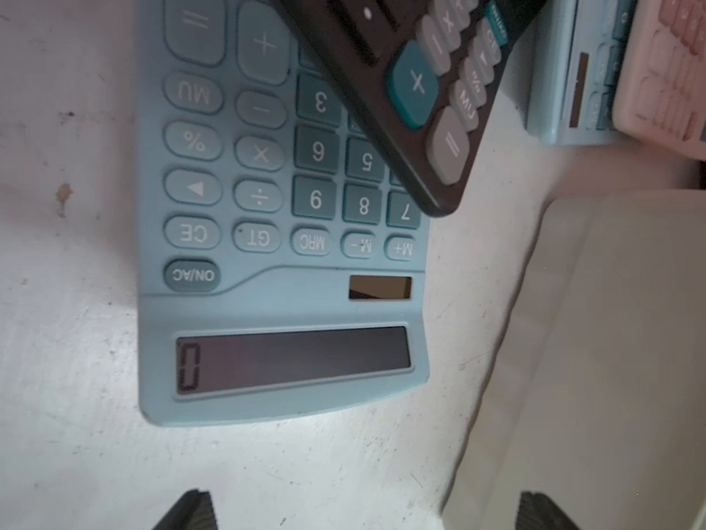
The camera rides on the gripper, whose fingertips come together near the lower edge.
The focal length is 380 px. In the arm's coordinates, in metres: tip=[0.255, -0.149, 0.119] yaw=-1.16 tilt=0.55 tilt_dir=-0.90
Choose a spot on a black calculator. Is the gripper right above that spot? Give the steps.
Black calculator: pixel (409, 33)
Spot straight below the gripper: (300, 387)
Gap right in the image: about 0.037 m
Gap up in the image: about 0.112 m
Image right, in the arm's axes = (cos(yaw), sin(yaw)) = (cos(-1.16), sin(-1.16)) = (0.399, -0.917)
Image up, in the arm's axes = (-sin(yaw), cos(yaw)) = (0.917, 0.399)
Move = gap right * image right + gap up * image up = 0.037 * (0.399, -0.917) + 0.112 * (0.917, 0.399) = (0.117, 0.011) m
Goal = tip + move = (0.255, -0.149) + (0.117, 0.011) = (0.372, -0.138) m
Distance to move = sqrt(0.117^2 + 0.011^2) = 0.118 m
Lined up (within 0.02 m)? 0.118 >= 0.02, so no
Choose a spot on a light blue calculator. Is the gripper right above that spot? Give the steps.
Light blue calculator: pixel (284, 230)
Spot straight below the gripper: (300, 387)
Gap right in the image: about 0.004 m
Gap up in the image: about 0.055 m
Image right, in the arm's axes = (cos(yaw), sin(yaw)) = (cos(-1.16), sin(-1.16)) = (0.399, -0.917)
Image up, in the arm's axes = (-sin(yaw), cos(yaw)) = (0.917, 0.399)
Move = gap right * image right + gap up * image up = 0.004 * (0.399, -0.917) + 0.055 * (0.917, 0.399) = (0.052, 0.018) m
Goal = tip + move = (0.255, -0.149) + (0.052, 0.018) = (0.307, -0.131) m
Distance to move = sqrt(0.052^2 + 0.018^2) = 0.055 m
Lined up (within 0.02 m)? 0.055 >= 0.02, so no
